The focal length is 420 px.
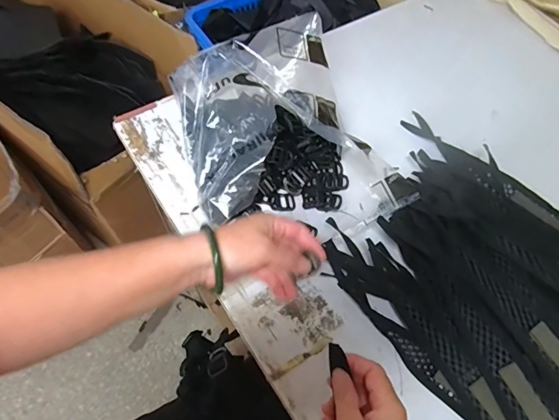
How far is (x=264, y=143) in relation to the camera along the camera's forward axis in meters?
0.524

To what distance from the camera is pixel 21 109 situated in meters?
1.064

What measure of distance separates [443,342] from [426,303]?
0.048 metres

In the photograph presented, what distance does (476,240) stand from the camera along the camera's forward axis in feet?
1.612

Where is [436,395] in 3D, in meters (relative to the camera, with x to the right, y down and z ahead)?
(0.181, 0.213, 0.461)

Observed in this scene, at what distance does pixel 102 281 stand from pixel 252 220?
14.6 cm

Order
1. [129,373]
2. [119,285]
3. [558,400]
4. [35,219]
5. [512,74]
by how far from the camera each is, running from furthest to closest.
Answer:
[129,373] > [35,219] > [512,74] > [558,400] > [119,285]

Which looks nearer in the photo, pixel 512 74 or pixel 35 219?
pixel 512 74

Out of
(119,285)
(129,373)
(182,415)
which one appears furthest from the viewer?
(129,373)

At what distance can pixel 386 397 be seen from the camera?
0.358 meters

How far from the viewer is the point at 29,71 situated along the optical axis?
3.642 ft

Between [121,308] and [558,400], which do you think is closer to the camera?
[121,308]

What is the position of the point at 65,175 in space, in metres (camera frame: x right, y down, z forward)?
(-0.452, -0.071, 0.917)

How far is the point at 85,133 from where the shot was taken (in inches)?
41.82

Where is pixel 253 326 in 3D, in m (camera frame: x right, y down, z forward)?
(-0.030, 0.141, 0.499)

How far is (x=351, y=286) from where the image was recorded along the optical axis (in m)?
0.519

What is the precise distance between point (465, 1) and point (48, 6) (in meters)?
1.080

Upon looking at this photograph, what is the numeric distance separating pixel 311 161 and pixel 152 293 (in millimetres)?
315

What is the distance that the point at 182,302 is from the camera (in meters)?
1.232

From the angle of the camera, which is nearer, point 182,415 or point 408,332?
point 408,332

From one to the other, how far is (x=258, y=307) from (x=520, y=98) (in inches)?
24.36

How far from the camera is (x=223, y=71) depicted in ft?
1.915

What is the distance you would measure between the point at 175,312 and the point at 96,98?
615 millimetres
